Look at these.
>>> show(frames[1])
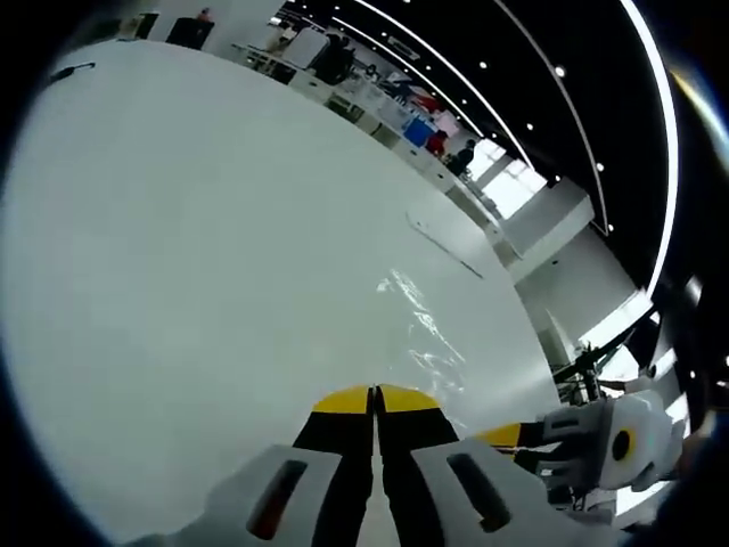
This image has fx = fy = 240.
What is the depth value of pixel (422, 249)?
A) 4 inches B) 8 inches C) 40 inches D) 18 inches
D
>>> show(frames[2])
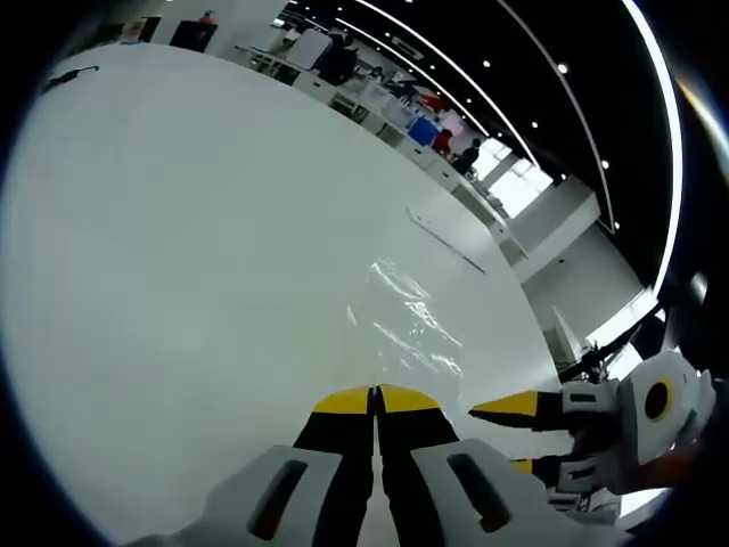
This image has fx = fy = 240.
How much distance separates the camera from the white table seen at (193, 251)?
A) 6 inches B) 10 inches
A
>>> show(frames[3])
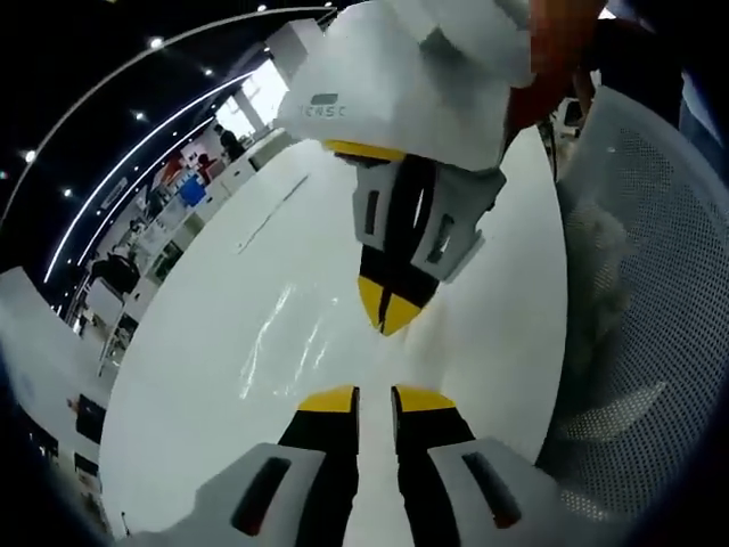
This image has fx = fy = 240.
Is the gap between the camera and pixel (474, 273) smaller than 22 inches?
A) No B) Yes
B
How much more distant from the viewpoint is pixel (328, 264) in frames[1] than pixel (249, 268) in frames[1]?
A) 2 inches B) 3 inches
B
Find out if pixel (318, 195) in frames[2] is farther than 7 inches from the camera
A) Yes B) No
A
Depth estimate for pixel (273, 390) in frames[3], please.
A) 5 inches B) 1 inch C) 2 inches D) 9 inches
D
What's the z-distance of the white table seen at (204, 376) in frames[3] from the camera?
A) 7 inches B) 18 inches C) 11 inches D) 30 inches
C
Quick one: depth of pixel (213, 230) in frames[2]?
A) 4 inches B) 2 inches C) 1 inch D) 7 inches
D
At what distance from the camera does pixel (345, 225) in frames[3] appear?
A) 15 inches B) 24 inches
A
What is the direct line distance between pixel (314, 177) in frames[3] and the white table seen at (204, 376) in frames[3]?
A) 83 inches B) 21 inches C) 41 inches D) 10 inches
B
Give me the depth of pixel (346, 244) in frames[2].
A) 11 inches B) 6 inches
A
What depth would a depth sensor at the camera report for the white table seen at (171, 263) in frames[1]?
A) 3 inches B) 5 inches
B
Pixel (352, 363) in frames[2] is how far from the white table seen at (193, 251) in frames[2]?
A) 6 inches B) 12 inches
A
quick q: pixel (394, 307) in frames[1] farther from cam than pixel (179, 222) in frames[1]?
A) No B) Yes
B
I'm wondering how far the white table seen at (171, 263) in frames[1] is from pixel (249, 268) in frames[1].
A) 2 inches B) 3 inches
B
